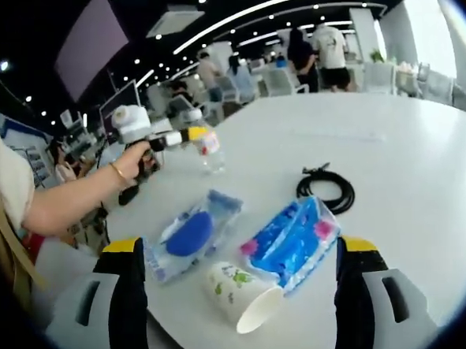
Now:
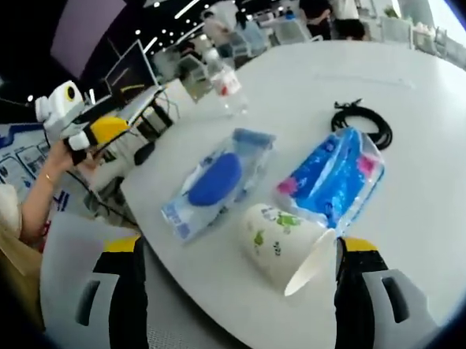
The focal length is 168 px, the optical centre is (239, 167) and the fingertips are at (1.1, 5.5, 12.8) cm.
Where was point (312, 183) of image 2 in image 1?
[267, 248]
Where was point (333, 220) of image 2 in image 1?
[284, 278]
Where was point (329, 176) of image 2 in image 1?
[283, 241]
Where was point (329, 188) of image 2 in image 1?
[283, 251]
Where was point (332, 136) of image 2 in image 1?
[294, 203]
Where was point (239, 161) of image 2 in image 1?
[211, 220]
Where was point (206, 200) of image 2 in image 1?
[180, 252]
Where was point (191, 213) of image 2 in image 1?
[168, 260]
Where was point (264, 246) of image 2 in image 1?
[222, 295]
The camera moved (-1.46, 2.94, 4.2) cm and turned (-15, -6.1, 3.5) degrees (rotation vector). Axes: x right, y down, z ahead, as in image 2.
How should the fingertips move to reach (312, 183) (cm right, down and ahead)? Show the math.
Same point in image 1: (267, 248)
Lens distortion: too large to triangulate
Depth by eye ≈ 16.6 cm
Right of the camera ≈ 7.8 cm
Down from the camera ≈ 1.7 cm
Offset = (right, down, depth) − fingertips = (7.8, 1.7, 16.6) − (1.1, 5.5, 12.8) = (6.7, -3.8, 3.8) cm
Between the fingers? no
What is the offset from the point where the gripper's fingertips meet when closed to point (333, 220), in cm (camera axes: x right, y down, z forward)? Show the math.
Same point in image 1: (284, 278)
Lens distortion: too large to triangulate
Depth by eye ≈ 14.3 cm
Right of the camera ≈ 9.4 cm
Down from the camera ≈ 5.4 cm
Offset = (right, down, depth) − fingertips = (9.4, 5.4, 14.3) − (1.1, 5.5, 12.8) = (8.3, -0.1, 1.5) cm
Between the fingers? no
